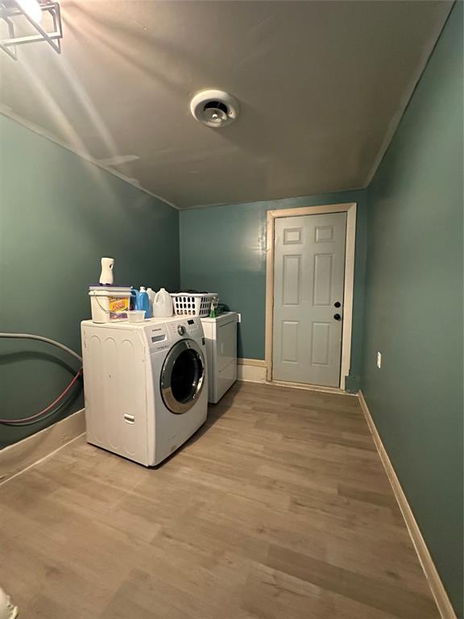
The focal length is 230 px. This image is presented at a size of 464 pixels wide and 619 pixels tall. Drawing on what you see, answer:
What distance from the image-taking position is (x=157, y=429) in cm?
138

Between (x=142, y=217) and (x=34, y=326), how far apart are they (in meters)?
1.39

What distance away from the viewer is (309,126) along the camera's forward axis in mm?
1418

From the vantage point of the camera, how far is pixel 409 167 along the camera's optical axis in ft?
3.90

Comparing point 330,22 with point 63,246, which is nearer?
point 330,22

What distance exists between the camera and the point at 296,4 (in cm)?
81

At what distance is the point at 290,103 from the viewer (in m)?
1.24

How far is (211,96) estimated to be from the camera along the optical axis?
3.86 feet

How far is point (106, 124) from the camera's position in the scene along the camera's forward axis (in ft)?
4.62

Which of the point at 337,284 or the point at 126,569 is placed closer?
the point at 126,569

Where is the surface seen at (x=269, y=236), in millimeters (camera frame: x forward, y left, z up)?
(2602, -420, 817)

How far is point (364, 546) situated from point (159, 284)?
2524 millimetres

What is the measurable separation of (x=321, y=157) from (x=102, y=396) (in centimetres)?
232

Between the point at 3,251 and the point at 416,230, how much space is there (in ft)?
7.18

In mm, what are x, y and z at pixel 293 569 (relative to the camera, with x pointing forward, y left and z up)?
(924, -245, -1035)

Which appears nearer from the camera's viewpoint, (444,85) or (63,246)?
(444,85)

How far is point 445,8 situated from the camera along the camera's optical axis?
81cm

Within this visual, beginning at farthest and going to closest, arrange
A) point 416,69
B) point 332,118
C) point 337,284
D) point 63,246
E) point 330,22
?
point 337,284
point 63,246
point 332,118
point 416,69
point 330,22

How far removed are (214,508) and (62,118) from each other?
233cm

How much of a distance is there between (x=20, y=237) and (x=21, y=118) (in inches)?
27.4

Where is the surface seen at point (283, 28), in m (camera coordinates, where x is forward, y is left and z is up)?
(0.89, -0.20, 1.08)

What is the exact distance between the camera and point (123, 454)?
59.1 inches

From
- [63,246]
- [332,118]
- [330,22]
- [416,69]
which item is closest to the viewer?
[330,22]
